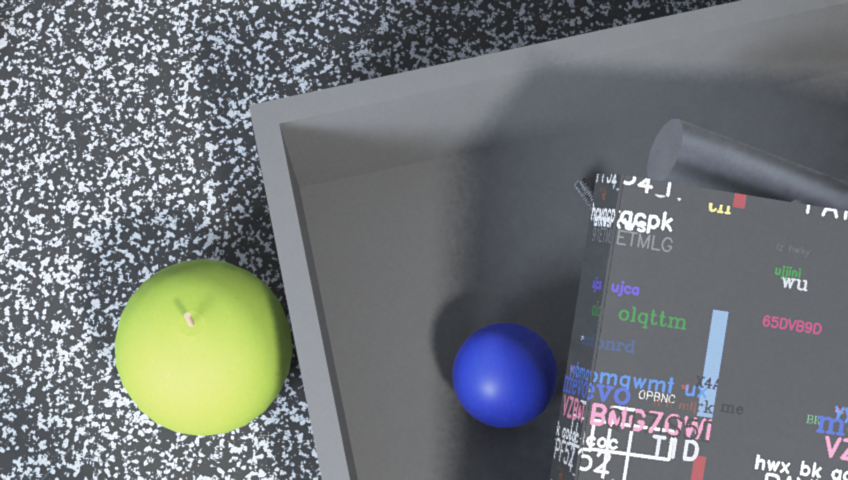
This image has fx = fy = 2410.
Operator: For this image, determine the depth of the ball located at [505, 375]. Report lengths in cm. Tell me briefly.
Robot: The depth is 93.0cm.
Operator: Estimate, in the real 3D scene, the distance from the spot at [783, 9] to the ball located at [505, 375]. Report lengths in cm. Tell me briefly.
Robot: 17.9cm or so.
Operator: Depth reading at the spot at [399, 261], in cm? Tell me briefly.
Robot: It's about 99.0cm away.
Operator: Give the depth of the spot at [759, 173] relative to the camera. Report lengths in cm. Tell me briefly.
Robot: Approximately 92.0cm.
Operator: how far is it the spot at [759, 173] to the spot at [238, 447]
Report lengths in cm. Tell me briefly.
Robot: About 23.6cm, straight-line.
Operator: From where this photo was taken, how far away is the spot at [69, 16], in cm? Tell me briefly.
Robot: I'd estimate 103.9cm.
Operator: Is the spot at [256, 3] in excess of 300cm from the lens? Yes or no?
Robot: No
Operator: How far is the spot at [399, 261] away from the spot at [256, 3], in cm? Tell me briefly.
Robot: My estimate is 13.4cm.
